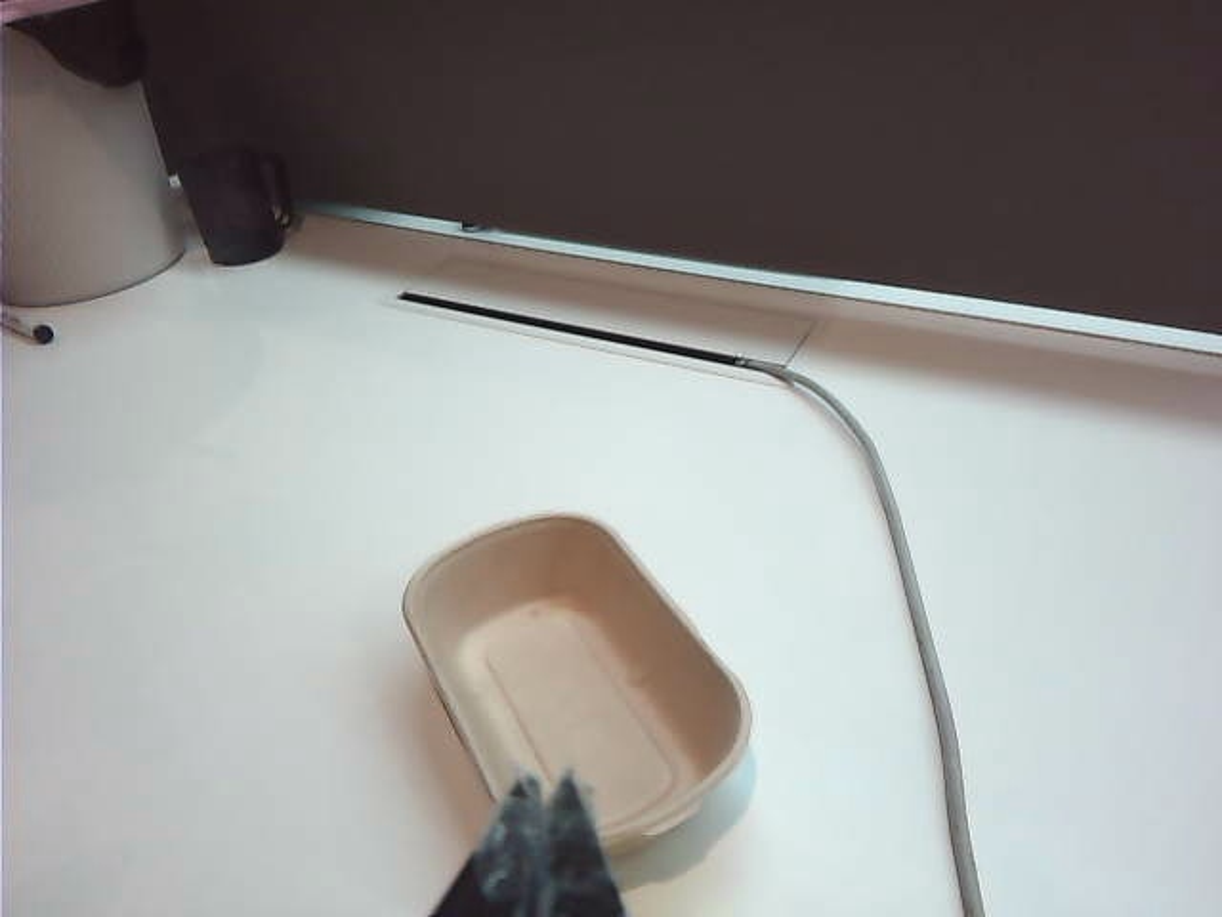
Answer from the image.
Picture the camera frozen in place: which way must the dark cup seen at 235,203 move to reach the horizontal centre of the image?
Right
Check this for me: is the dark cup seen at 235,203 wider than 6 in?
No
